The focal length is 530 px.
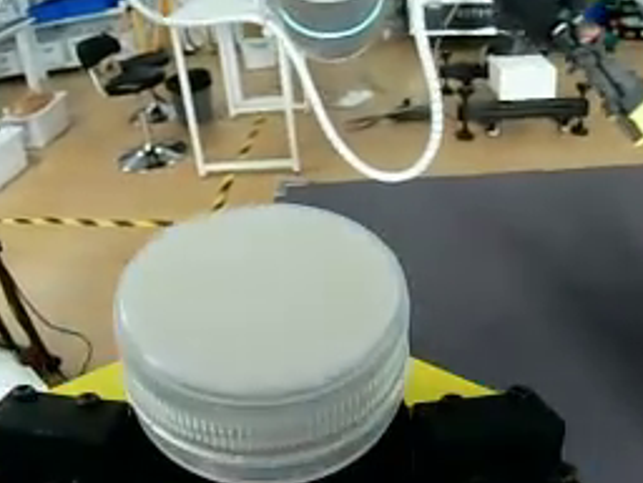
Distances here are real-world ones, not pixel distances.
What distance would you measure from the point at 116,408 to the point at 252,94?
9.986 feet

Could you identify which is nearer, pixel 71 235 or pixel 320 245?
pixel 320 245

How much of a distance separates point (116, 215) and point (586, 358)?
2029 mm

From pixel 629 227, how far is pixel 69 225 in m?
2.096

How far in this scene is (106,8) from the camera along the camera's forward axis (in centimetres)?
372.1

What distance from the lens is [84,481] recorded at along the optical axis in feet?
0.235

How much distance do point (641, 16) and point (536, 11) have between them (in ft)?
14.319

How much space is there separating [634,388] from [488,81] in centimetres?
244.0

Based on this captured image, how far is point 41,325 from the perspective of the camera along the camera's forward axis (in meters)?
1.580

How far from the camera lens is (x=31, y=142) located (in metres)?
2.711

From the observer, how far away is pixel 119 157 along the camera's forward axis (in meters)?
2.576

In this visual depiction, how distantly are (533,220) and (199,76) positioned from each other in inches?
97.08

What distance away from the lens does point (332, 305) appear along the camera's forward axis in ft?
0.256

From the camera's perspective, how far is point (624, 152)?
2209 millimetres

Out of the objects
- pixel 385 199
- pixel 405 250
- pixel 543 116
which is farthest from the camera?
pixel 543 116

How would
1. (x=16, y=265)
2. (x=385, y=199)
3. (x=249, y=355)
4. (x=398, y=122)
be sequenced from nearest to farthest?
(x=249, y=355)
(x=385, y=199)
(x=16, y=265)
(x=398, y=122)

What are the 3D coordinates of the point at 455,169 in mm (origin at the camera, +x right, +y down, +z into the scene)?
(587, -302, 2258)

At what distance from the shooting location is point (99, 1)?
371.8 centimetres

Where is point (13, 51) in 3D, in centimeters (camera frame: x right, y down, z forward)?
(-261.3, -153.5, 375.0)

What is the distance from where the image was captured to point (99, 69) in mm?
2603

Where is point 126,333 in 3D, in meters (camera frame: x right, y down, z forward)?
(-0.028, 0.014, 0.074)

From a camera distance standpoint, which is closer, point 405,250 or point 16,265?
point 405,250

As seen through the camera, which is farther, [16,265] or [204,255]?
[16,265]
